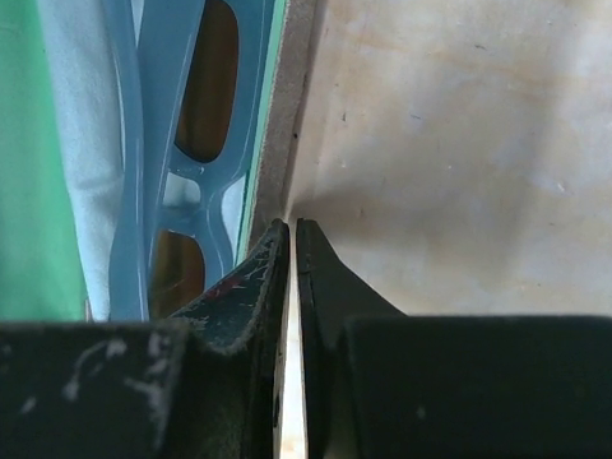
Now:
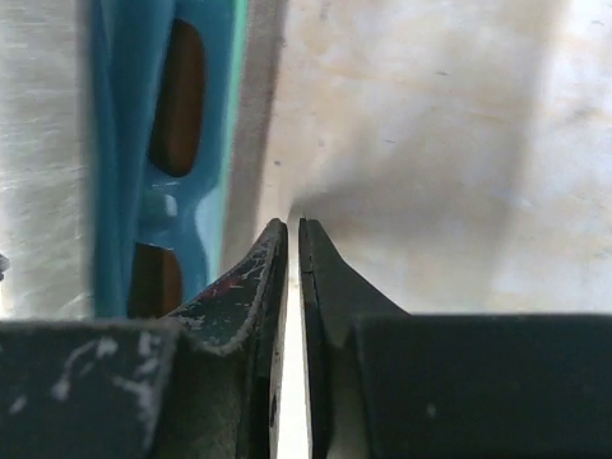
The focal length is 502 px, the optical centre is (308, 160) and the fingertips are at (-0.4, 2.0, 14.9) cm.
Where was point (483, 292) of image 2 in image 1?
[509, 280]
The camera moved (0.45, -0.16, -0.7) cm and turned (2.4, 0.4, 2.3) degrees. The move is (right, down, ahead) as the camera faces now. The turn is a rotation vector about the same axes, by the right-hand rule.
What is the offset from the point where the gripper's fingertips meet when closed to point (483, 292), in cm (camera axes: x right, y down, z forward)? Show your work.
Same point in image 1: (509, 280)
Lens distortion: small
Without the rotation = (509, 280) rotated by (-2.4, -0.4, -2.3) degrees = (512, 294)
Disparity in x = 512 - 483 = 29 px
Pixels from centre = 512 - 308 = 204 px
Depth = (focal length * move right - pixels from centre * move ahead) / disparity = (502 * 0.45 - 204 * (-0.7)) / 29 = (225.9 - (-142.8)) / 29 = 368.7 / 29 = 12.7 cm
Right of the camera = (x - centre x) * depth / focal length = (483 - 308) * 12.7 / 502 = 4.4 cm
Down from the camera = (y - centre y) * depth / focal length = (292 - 160) * 12.7 / 502 = 3.3 cm
Offset = (right, down, depth) - fingertips = (4.4, 3.3, 12.7) - (-0.4, 2.0, 14.9) = (4.8, 1.3, -2.2) cm
Between the fingers? maybe
